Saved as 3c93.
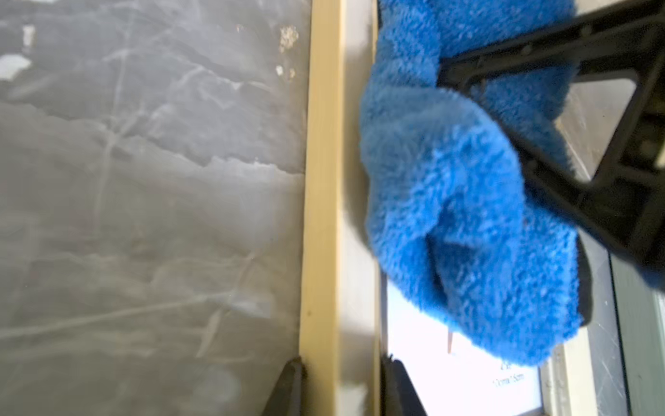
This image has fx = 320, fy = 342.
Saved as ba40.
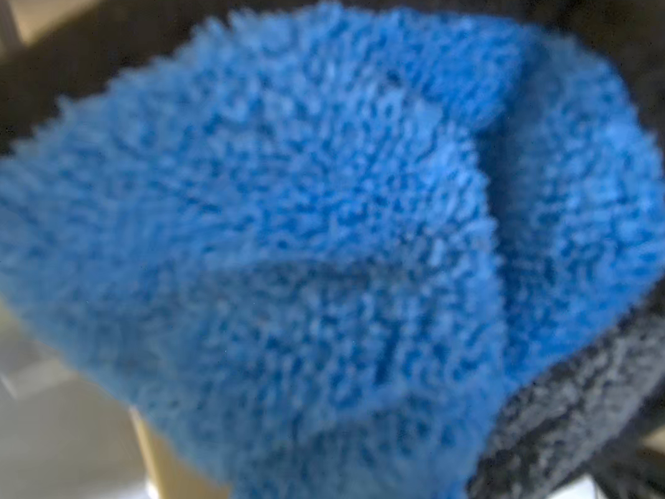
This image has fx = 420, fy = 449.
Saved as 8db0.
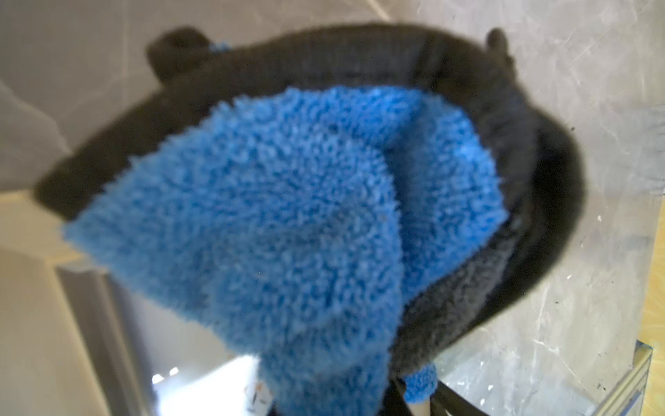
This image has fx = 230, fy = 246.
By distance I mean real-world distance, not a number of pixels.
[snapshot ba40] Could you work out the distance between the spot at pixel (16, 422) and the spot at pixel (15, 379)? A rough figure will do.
9 mm
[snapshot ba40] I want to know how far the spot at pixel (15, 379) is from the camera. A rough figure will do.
95 mm
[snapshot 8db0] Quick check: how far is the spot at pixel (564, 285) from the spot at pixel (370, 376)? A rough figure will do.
271 mm
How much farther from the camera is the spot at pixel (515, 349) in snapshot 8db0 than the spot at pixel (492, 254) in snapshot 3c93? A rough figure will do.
119 mm
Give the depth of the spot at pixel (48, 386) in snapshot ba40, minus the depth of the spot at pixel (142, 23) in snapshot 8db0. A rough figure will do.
26 mm
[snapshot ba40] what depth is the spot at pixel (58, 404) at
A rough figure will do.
98 mm
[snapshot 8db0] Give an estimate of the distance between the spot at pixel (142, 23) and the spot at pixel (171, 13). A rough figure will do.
9 mm
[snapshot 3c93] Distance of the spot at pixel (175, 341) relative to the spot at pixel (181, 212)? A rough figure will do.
31 mm
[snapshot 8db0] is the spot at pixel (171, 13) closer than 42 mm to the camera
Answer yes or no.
No
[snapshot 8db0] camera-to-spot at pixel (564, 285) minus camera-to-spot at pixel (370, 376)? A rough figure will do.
165 mm
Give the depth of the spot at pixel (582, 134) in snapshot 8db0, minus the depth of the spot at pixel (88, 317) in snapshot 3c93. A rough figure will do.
121 mm
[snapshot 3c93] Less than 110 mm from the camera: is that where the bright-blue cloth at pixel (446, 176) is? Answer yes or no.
Yes
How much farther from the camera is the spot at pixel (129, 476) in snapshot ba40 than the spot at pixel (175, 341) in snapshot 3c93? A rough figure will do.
22 mm
